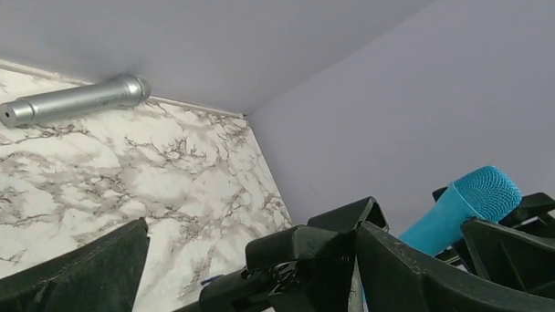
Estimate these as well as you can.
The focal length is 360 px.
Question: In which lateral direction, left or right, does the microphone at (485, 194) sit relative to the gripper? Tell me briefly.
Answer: Right, judging by the image.

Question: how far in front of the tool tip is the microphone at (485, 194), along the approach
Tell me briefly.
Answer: Something like 3.8 inches.

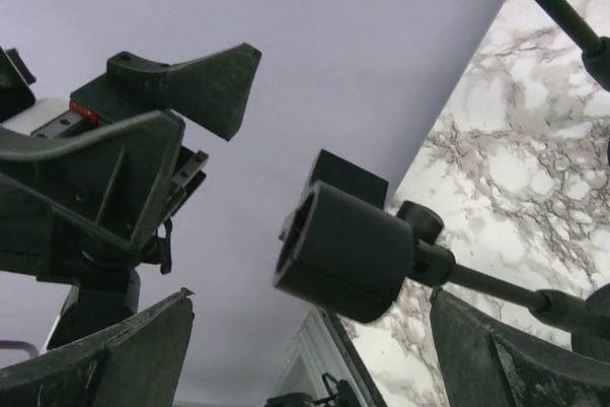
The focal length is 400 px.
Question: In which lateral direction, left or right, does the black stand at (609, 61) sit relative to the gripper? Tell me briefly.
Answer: Right, judging by the image.

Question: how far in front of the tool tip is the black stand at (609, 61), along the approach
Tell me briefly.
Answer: Something like 7.5 inches.

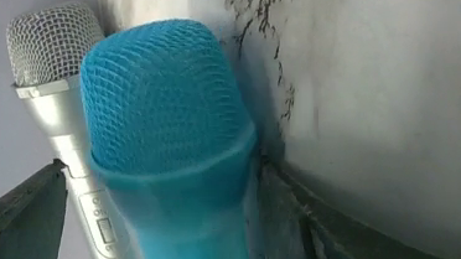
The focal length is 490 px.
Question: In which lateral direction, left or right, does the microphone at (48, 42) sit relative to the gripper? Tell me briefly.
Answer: Left, judging by the image.

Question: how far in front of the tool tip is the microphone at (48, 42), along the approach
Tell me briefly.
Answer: Something like 2.9 inches.

